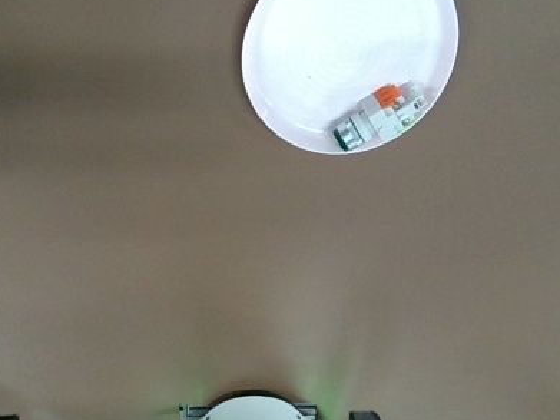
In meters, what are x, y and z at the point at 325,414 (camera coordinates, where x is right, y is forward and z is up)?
(0.063, 0.781, -0.288)

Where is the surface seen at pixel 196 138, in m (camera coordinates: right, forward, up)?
(-0.080, 0.529, 0.069)

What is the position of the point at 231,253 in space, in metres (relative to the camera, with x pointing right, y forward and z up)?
(-0.055, 0.608, -0.047)

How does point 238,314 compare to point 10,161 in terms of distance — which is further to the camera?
point 238,314

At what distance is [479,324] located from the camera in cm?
70.7

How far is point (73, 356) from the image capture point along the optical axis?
67.4 centimetres

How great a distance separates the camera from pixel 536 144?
1.878ft

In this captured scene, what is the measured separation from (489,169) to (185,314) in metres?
0.368

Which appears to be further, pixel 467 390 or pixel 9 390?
pixel 467 390

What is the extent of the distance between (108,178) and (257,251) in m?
0.179

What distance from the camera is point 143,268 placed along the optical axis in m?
0.608

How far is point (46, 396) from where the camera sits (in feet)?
2.331

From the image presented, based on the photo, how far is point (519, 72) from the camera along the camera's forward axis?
0.528 meters

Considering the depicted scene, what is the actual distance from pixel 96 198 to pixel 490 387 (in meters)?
0.581

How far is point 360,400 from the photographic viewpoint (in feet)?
2.524

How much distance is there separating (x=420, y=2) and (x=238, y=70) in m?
0.163

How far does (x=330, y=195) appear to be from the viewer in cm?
58.0

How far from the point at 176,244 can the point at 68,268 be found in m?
0.128

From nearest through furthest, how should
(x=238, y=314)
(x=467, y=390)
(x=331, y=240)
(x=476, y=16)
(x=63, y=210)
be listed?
(x=476, y=16) → (x=63, y=210) → (x=331, y=240) → (x=238, y=314) → (x=467, y=390)

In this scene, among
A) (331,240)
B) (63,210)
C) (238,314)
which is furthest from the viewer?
(238,314)

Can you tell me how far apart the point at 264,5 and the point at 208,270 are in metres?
0.293

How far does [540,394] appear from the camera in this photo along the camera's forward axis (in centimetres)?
79.7

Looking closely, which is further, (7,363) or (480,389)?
(480,389)
